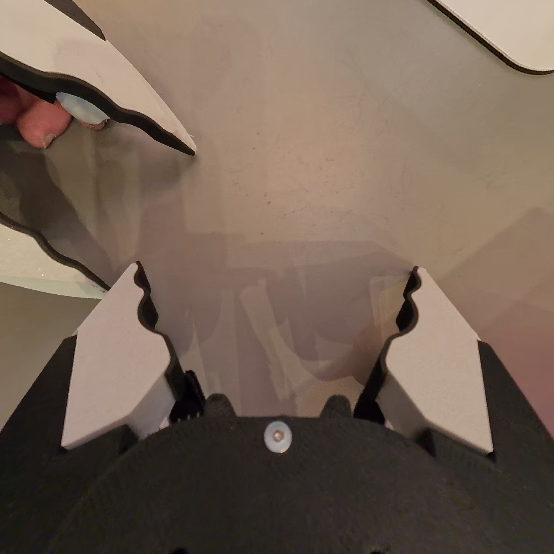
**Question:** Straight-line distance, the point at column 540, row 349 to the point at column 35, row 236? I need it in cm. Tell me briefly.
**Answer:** Just about 26.2 cm.

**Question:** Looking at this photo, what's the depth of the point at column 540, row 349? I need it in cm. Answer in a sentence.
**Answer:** It's roughly 13.3 cm from the lens.

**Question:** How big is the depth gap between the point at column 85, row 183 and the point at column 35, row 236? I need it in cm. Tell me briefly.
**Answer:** 4.9 cm, approximately.

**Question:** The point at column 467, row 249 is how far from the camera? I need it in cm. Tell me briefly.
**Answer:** About 14.3 cm.

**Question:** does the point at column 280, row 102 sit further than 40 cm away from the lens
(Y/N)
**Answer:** N

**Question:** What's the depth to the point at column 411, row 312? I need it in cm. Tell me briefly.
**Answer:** 9.1 cm, roughly.

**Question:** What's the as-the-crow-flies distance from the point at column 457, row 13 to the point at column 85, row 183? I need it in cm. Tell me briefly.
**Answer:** About 28.3 cm apart.

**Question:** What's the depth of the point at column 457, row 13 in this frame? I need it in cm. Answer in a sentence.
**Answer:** It's about 16.7 cm away.

